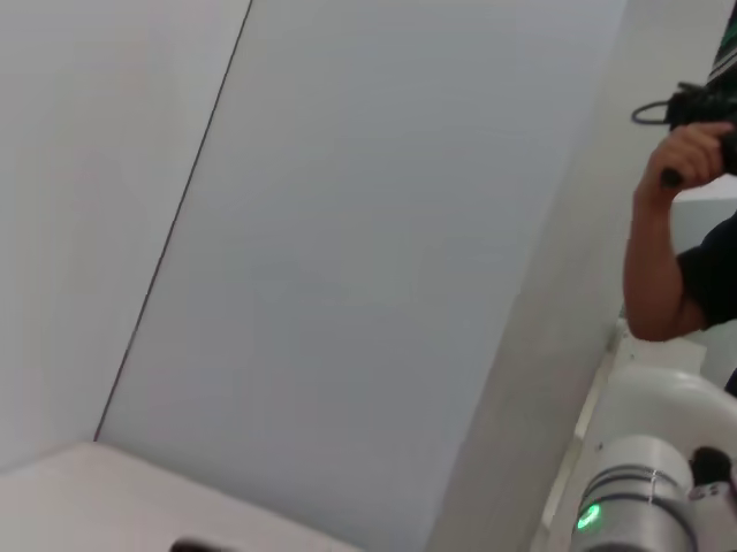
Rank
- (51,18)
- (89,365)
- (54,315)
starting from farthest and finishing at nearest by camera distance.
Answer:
(89,365), (54,315), (51,18)

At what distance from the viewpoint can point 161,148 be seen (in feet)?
2.265

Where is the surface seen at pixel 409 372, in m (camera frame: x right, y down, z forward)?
(0.053, 0.101, 0.762)

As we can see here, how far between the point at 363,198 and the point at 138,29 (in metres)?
0.285

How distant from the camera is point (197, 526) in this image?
67.8 centimetres

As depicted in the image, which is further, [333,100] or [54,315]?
[333,100]

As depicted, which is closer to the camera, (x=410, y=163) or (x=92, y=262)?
(x=92, y=262)

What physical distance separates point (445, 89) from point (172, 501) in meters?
0.514

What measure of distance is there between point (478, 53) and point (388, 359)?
1.123ft

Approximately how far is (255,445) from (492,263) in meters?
0.327

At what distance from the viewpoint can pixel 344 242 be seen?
0.763 m

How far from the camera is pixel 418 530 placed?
2.501ft

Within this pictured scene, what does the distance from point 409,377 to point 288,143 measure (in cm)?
28.8

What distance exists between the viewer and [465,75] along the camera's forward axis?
75.3 centimetres

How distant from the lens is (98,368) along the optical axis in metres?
0.744

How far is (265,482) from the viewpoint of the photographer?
77.2 cm

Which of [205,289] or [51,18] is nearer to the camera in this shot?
[51,18]

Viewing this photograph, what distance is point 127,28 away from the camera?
1.831ft

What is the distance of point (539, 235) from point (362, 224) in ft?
0.631

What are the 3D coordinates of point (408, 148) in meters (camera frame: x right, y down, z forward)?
(0.051, -0.141, 0.758)

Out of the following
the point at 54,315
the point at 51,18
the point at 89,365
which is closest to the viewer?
the point at 51,18

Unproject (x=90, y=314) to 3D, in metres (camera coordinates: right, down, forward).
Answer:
(-0.260, 0.034, 0.681)

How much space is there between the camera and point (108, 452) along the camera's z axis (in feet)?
2.553
